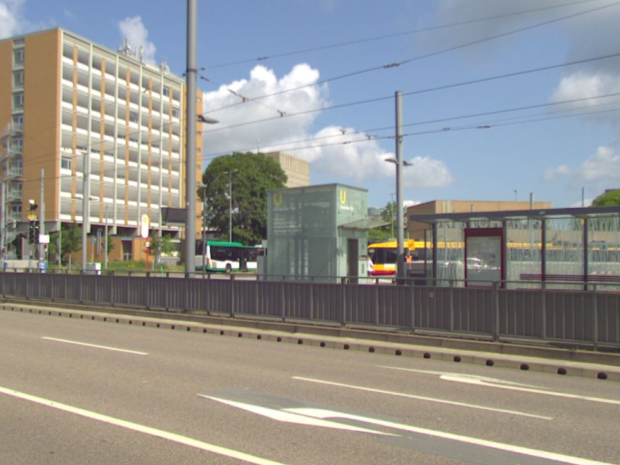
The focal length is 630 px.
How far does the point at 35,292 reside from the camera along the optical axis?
18100 mm

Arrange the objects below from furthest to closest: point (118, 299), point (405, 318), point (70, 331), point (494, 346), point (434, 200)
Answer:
1. point (434, 200)
2. point (118, 299)
3. point (70, 331)
4. point (405, 318)
5. point (494, 346)

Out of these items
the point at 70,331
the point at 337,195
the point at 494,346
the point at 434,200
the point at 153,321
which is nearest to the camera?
the point at 494,346

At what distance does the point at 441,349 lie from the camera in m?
10.1

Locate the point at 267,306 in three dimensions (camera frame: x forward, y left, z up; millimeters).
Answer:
(12880, 886, -1480)

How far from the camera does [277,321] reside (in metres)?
12.7

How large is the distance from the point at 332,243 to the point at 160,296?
11.5 m

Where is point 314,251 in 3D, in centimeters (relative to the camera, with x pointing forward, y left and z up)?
(2579, -14, -75)

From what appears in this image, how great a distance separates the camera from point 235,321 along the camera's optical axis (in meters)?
13.2

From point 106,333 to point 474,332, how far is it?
7201mm

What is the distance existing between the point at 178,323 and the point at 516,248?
1182cm

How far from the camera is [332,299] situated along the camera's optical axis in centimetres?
1200

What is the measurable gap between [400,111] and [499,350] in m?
14.5

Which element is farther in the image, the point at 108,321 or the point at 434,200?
the point at 434,200

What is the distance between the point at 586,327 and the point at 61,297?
13.5m

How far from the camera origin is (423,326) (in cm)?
1085

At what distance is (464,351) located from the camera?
1017cm

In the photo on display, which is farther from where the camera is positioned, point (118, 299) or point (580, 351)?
point (118, 299)

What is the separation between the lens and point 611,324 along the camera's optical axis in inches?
364

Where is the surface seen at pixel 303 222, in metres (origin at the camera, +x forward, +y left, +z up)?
(26.19, 0.29, 0.40)

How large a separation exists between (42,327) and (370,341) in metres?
7.19

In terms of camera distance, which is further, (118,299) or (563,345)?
(118,299)

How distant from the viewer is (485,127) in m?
19.6
